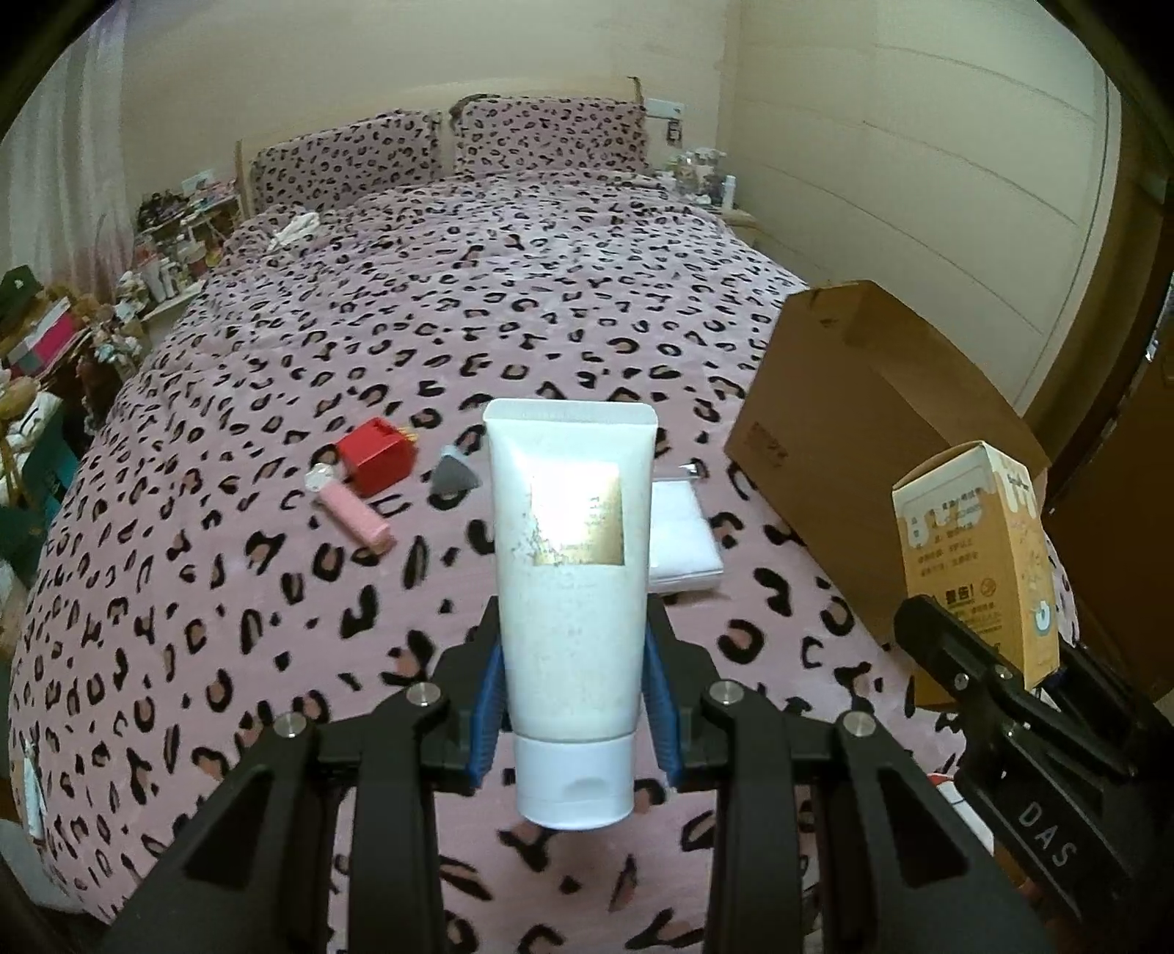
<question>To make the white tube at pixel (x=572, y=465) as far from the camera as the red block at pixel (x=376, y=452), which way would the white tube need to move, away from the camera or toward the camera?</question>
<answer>away from the camera</answer>
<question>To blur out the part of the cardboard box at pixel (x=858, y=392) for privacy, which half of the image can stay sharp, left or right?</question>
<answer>left</answer>
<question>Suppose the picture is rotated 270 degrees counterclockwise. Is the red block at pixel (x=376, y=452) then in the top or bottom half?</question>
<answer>top</answer>
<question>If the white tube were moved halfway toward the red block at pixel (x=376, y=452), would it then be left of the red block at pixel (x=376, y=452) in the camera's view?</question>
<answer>no</answer>
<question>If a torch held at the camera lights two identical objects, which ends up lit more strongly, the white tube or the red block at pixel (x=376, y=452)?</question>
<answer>the white tube</answer>
